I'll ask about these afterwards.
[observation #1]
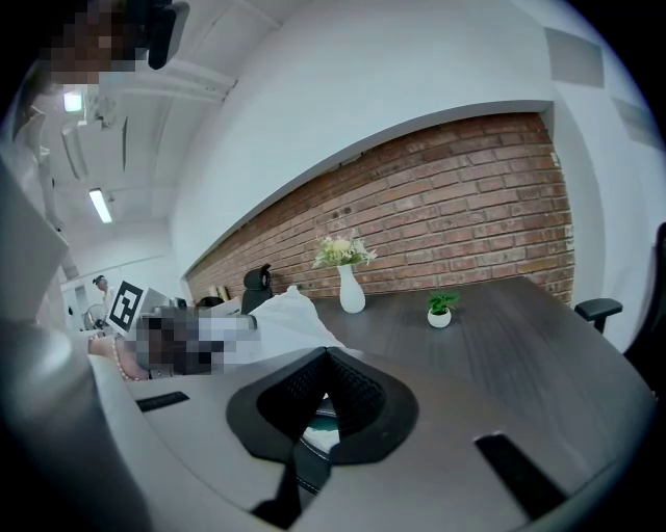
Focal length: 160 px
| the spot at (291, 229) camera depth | 95 centimeters |
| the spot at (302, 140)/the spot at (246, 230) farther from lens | the spot at (246, 230) |
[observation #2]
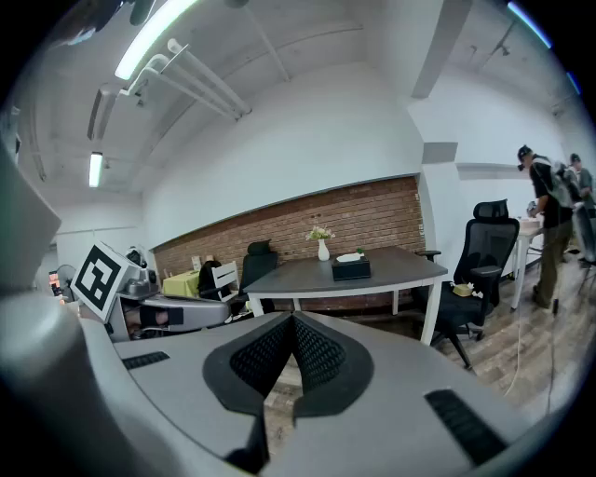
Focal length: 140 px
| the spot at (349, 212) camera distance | 135 centimeters |
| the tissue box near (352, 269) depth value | 72 centimeters |
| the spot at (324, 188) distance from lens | 127 centimeters |
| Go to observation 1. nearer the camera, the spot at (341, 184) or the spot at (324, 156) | the spot at (324, 156) |
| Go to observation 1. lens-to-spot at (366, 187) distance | 67 centimeters |
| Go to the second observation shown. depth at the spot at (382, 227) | 127 centimeters |
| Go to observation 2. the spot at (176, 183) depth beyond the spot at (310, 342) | 182 centimeters |
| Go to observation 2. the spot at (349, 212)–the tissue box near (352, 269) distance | 81 centimeters |
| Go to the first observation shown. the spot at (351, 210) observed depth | 74 centimeters |
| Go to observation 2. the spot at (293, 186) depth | 136 centimeters |
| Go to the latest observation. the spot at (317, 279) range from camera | 84 centimeters |
